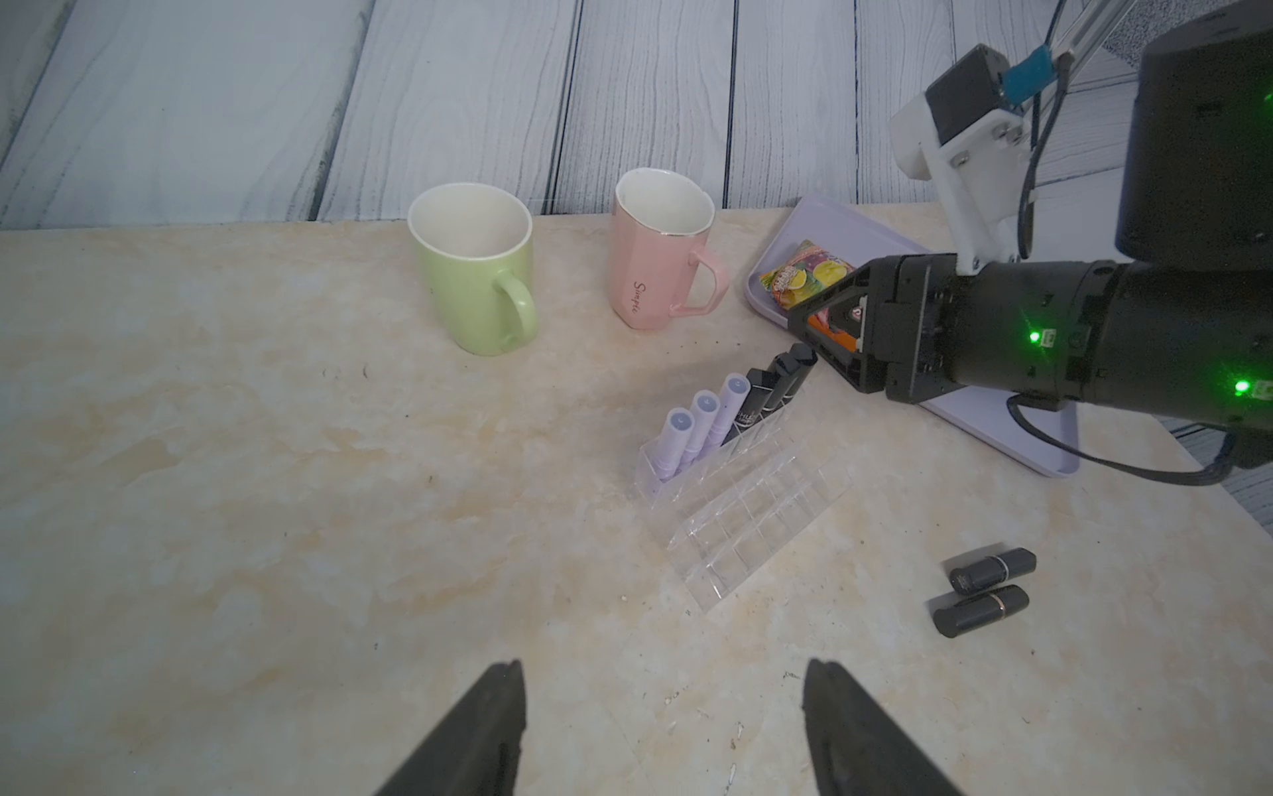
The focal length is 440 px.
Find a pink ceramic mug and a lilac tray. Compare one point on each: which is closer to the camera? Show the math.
Pink ceramic mug: at (665, 211), depth ≈ 38.3 cm
Lilac tray: at (824, 222), depth ≈ 58.3 cm
Comparison: 38.3 < 58.3
Closer to the camera: pink ceramic mug
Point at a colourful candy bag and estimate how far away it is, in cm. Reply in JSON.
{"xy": [811, 269], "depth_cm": 47.0}
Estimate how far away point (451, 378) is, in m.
0.352
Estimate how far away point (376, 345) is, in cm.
35.3
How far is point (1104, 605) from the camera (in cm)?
37.6
